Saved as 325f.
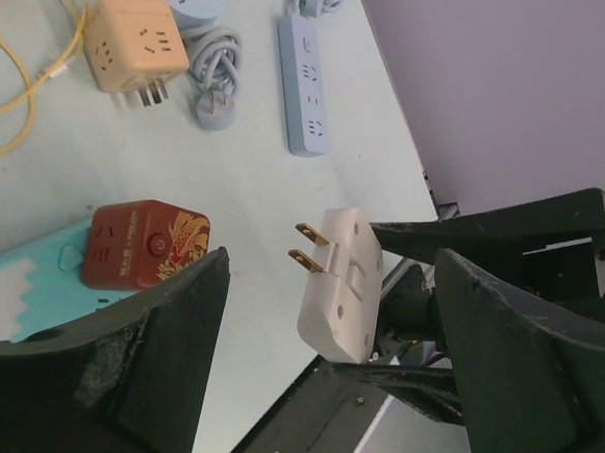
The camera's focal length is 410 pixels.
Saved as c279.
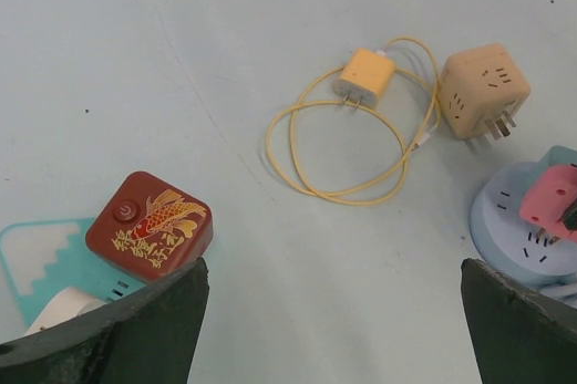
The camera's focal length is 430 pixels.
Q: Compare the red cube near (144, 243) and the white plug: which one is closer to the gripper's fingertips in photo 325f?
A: The white plug.
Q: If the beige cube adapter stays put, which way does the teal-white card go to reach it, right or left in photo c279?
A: Right.
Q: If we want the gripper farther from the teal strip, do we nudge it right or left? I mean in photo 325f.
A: Right.
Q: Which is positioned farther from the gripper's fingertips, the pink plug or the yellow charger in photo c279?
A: The yellow charger.
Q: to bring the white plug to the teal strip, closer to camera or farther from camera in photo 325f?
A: Farther.
